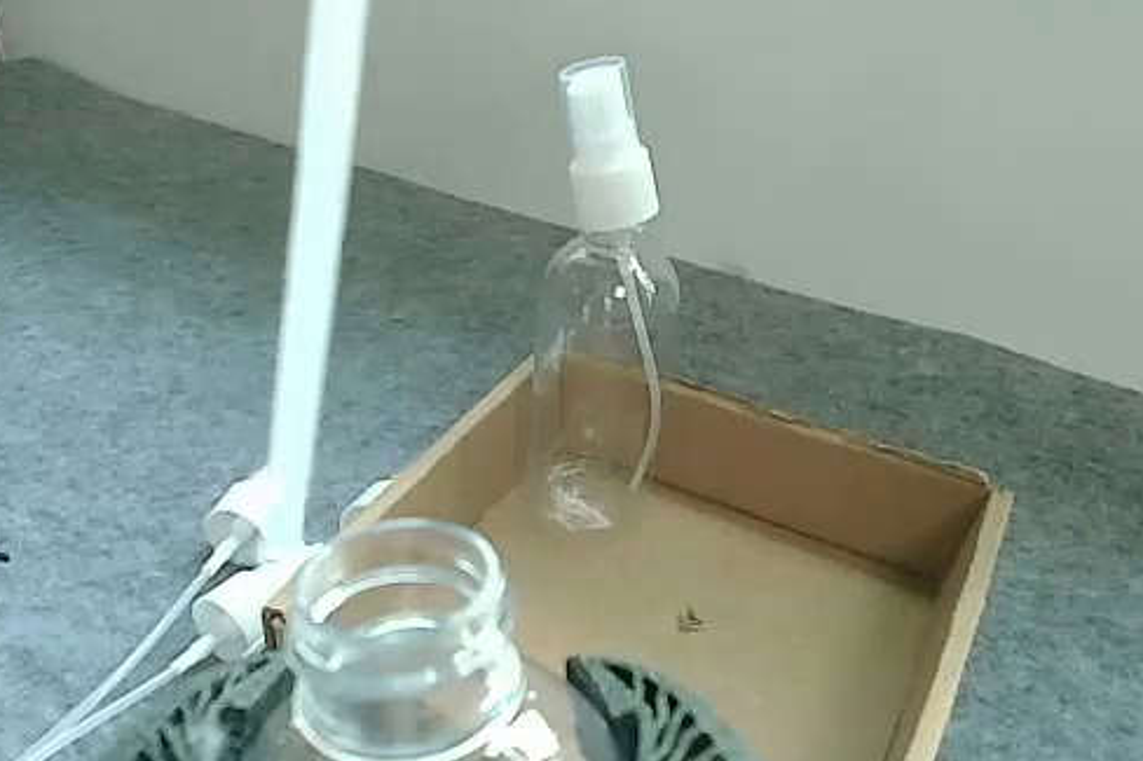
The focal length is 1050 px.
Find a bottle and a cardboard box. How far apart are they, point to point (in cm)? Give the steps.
Bottle: pixel (607, 300), depth ≈ 30.0 cm
Cardboard box: pixel (799, 570), depth ≈ 33.4 cm
Difference in the image plane ≈ 10.3 cm
Depth difference = 33.4 − 30.0 = 3.4 cm
Total distance = √(difference in the image plane² + depth difference²) = √(10.3² + 3.4²) = 10.8 cm
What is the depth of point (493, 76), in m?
0.507
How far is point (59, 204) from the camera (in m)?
0.535
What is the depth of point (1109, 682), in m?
0.304
